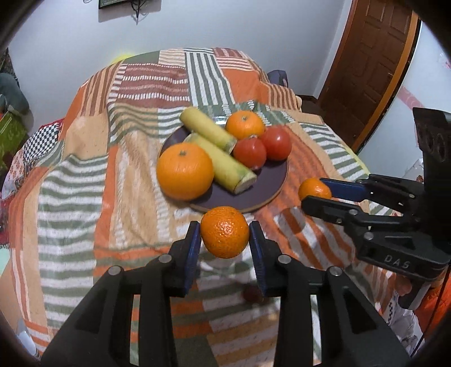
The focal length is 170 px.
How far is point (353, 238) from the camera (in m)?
0.087
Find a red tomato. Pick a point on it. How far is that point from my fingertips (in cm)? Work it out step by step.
Where the fingertips would meet: at (225, 227), depth ≈ 13.1 cm
Red tomato: at (276, 140), depth ≈ 23.1 cm
Ahead = object depth - fingertip depth = 23.1 - 13.1 = 10.0 cm
Right of the fingertips ≈ 7.1 cm
Down from the fingertips ≈ -9.3 cm
Straight-line distance = sqrt(ahead^2 + right^2 + down^2) = sqrt(10.0^2 + 7.1^2 + (-9.3)^2) = 15.4 cm
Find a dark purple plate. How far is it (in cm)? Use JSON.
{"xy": [271, 176], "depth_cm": 24.3}
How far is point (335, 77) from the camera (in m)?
1.471
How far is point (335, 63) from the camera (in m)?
1.360
